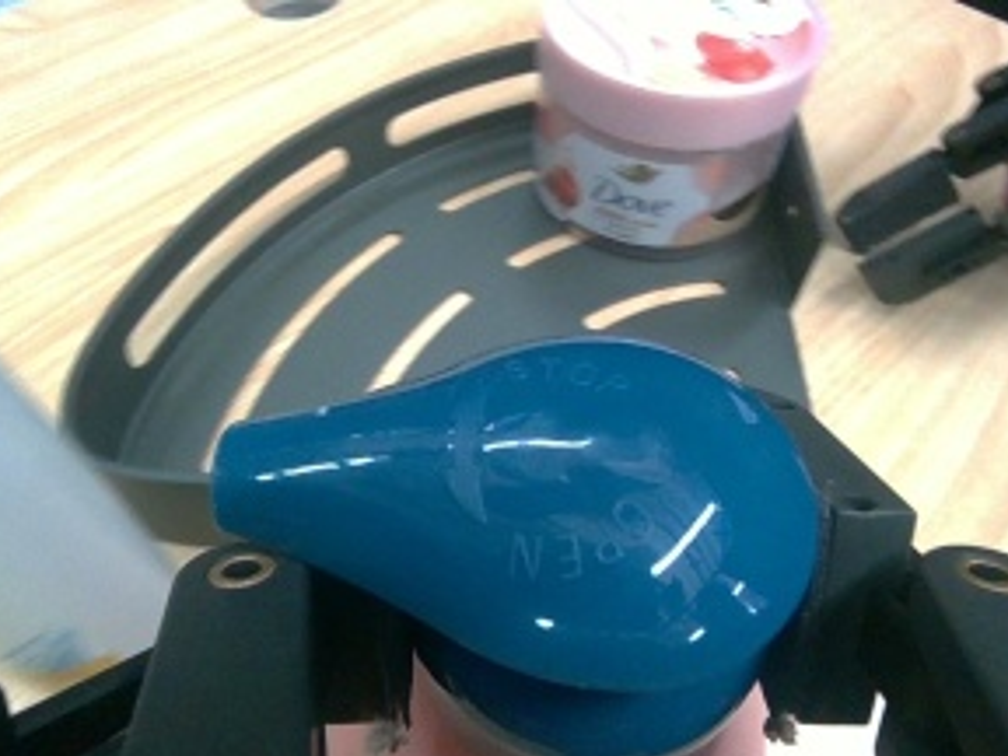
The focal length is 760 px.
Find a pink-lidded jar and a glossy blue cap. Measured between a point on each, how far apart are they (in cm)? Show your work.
Pink-lidded jar: at (673, 75), depth ≈ 23.7 cm
Glossy blue cap: at (558, 498), depth ≈ 7.3 cm
Gap in the image plane ≈ 12.6 cm
Depth gap = 23.7 - 7.3 = 16.4 cm
Straight-line distance = √(gap in the image plane² + depth gap²) = √(12.6² + 16.4²) = 20.7 cm
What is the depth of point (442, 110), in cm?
33.4
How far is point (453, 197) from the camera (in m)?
0.31
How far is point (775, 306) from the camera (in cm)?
28.0
